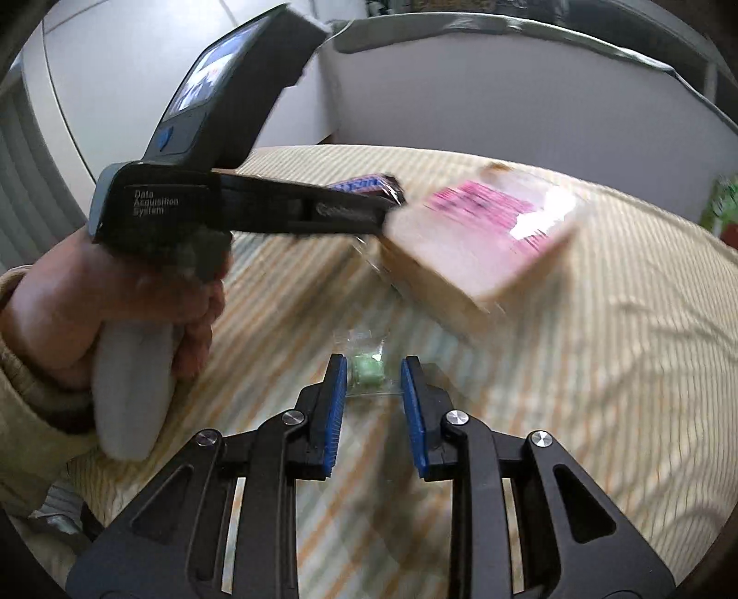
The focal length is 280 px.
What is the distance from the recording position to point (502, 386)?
0.357 feet

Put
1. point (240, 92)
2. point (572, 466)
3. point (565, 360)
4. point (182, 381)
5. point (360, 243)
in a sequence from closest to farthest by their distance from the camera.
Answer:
point (572, 466), point (240, 92), point (565, 360), point (182, 381), point (360, 243)

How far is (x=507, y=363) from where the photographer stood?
115mm

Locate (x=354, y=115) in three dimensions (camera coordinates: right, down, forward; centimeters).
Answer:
(-4.0, -46.3, 64.7)

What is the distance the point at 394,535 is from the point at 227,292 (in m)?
0.164

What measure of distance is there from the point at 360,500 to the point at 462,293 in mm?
91

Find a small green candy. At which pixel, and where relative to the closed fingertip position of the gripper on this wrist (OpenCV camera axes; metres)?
(366, 371), offset (-0.003, -0.002, -0.010)

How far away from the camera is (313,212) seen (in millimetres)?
99

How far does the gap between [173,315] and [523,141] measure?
2.273 feet

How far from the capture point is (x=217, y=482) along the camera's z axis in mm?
49

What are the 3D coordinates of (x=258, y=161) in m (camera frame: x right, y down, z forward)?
(-0.139, -0.162, 0.309)

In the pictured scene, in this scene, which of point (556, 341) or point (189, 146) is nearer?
point (189, 146)

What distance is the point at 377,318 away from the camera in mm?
142

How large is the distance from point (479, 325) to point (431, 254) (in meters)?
0.037

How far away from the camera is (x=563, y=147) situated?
46.7cm

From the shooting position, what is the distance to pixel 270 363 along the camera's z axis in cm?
13.2

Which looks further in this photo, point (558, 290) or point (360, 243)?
point (360, 243)

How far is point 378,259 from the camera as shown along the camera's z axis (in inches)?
6.55
